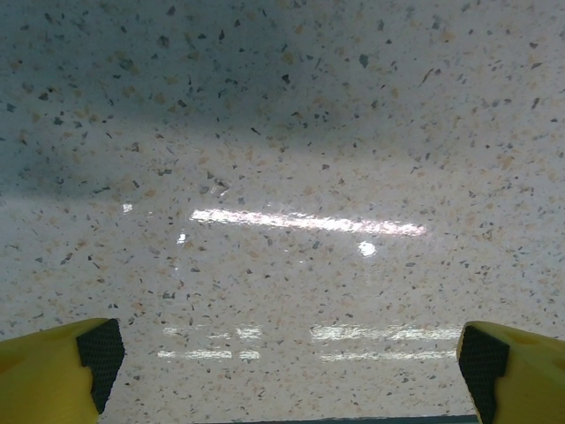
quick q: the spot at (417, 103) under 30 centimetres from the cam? Yes
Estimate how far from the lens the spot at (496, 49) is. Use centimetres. 12.2 centimetres
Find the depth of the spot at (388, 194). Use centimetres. 14.1 centimetres
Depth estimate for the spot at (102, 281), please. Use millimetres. 142 millimetres
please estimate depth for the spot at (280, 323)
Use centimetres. 16.4 centimetres
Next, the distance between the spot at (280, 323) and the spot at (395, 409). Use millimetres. 103 millimetres
